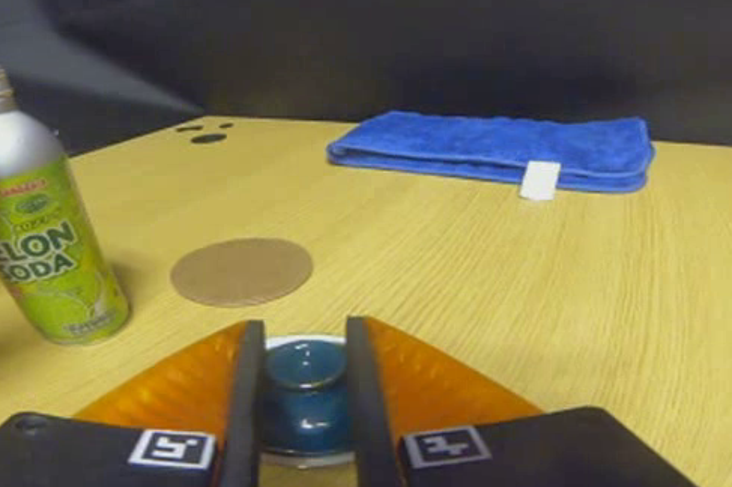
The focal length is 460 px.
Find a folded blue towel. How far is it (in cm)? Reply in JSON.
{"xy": [492, 148], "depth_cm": 43.6}
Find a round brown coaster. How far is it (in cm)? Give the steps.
Position in the image: (241, 271)
Edge pixels: (172, 279), (313, 266)
Size in pixels = sqrt((313 - 172)^2 + (279 - 266)^2) = 142 px
Real size: about 10.1 cm
Distance = focal length * real size / size in pixels = 460 * 10.1 / 142 = 32.7 cm
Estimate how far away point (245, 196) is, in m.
0.453
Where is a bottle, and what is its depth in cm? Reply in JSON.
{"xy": [42, 229], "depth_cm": 19.2}
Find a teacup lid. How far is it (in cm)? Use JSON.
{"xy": [304, 375], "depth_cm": 11.6}
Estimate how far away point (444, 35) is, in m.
0.498
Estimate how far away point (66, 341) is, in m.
0.225
